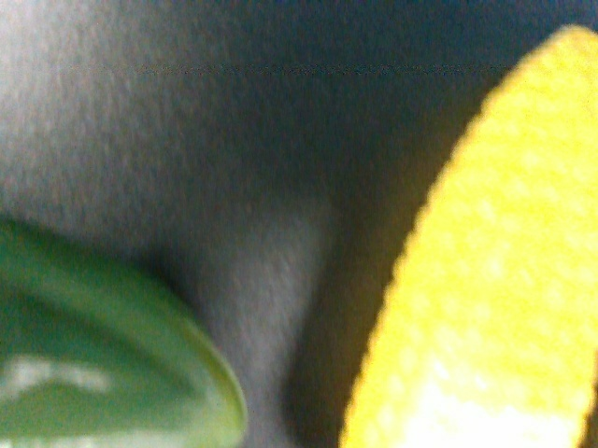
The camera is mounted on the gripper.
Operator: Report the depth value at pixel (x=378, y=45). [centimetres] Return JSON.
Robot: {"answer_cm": 10.8}
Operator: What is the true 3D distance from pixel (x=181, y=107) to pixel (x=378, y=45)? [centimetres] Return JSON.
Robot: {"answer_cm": 3.9}
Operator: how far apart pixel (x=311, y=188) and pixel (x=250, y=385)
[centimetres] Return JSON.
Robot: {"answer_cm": 4.0}
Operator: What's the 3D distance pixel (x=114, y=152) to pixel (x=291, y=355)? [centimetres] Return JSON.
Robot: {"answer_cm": 5.2}
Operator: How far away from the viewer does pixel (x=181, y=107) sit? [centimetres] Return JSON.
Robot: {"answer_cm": 10.9}
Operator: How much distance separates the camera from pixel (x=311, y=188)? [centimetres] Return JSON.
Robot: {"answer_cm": 10.9}
